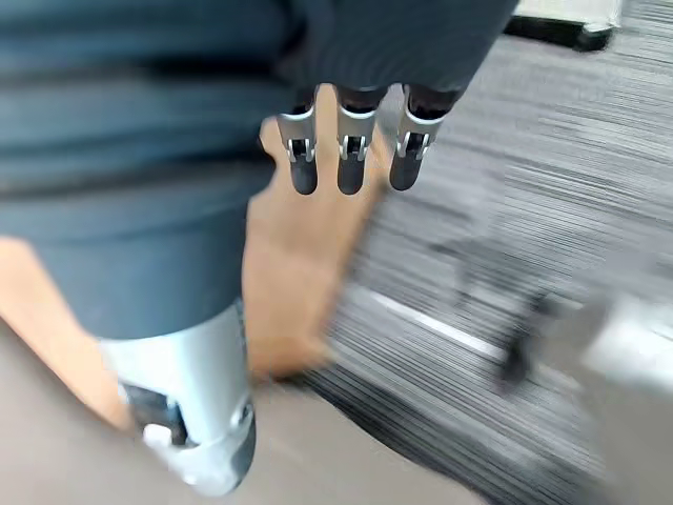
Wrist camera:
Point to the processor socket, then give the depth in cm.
I can't spot any processor socket.

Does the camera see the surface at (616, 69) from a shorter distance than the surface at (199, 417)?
no

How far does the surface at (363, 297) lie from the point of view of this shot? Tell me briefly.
Depth: 70.1 centimeters.

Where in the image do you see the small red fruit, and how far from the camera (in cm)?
I don't see any small red fruit in this image.

